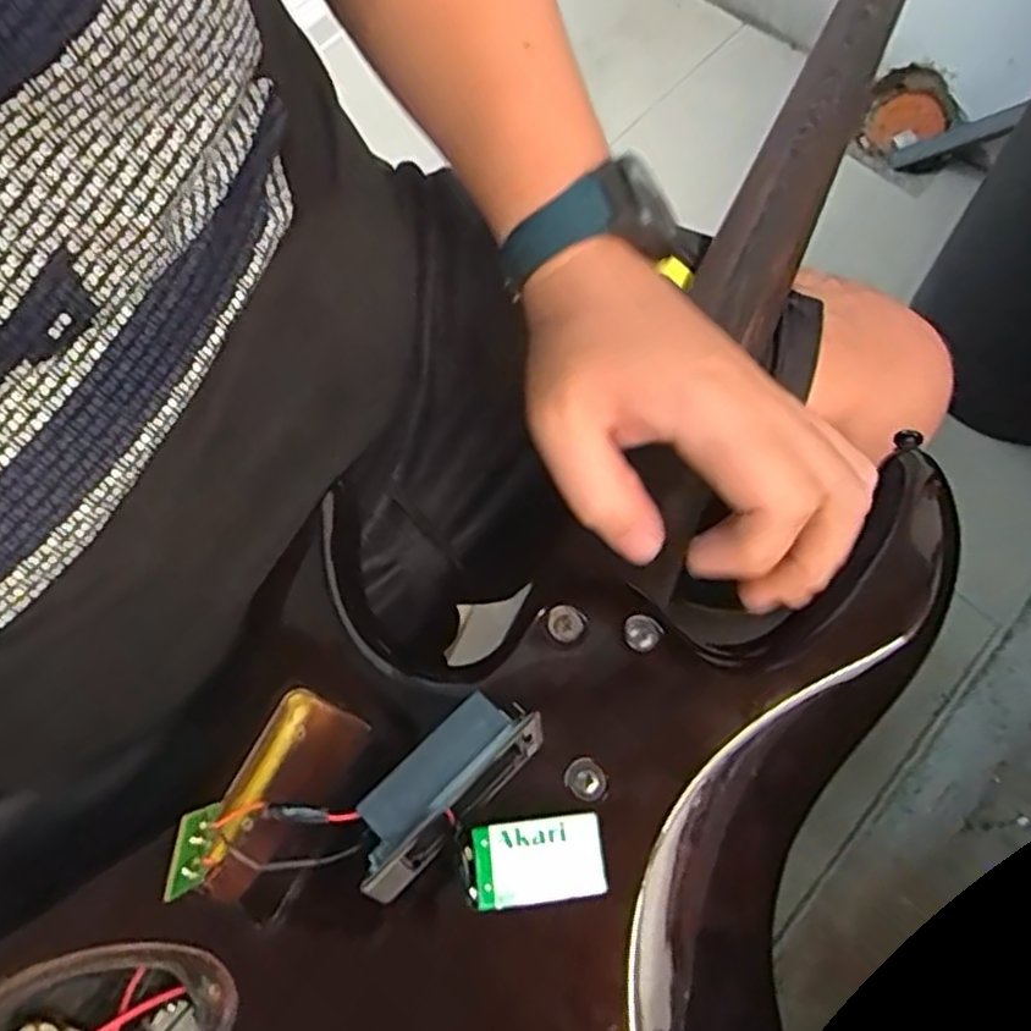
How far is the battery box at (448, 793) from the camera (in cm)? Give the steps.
Endpoints: (534, 712), (362, 892)
Actual span ≈ 8.5 cm
Apparent span = sqrt((534 - 362)^2 + (892 - 712)^2) = 249 px
Focal length ≈ 790 px
Depth = focal length * actual span / apparent span = 790 * 8.5 / 249 = 27.0 cm
